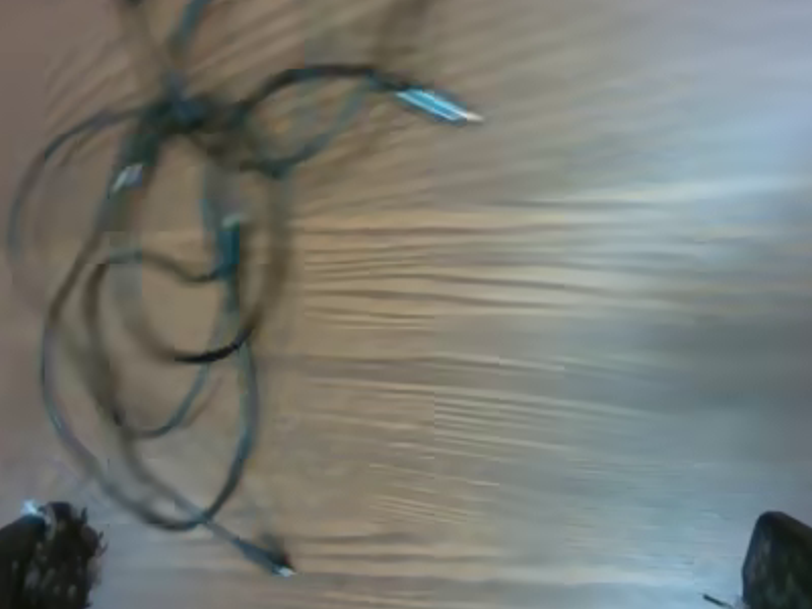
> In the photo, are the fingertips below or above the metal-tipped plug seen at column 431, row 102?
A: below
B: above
A
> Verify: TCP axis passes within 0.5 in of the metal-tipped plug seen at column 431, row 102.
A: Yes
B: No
B
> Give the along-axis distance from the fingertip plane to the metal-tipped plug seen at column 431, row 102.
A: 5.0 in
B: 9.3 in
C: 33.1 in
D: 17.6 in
B
